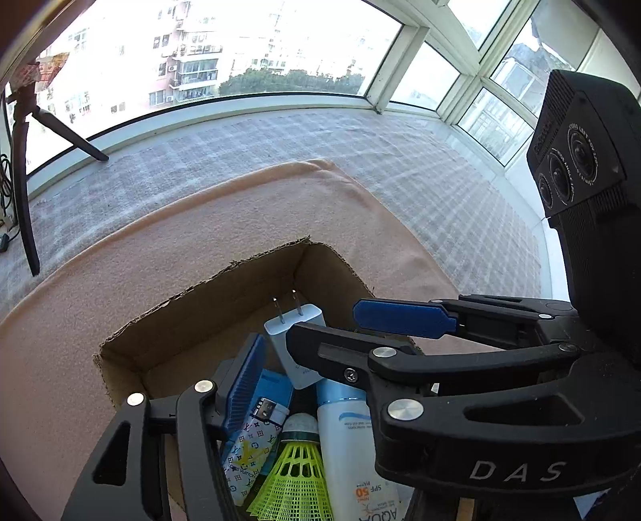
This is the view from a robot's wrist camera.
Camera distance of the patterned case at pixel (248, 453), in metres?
roughly 0.13 m
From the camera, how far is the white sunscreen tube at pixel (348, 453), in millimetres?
roughly 125 mm
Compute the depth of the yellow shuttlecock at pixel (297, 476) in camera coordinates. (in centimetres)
roughly 12 cm
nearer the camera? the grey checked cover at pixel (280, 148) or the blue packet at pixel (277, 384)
the blue packet
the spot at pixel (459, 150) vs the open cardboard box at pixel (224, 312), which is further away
the spot at pixel (459, 150)
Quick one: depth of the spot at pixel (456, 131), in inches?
roughly 44 in
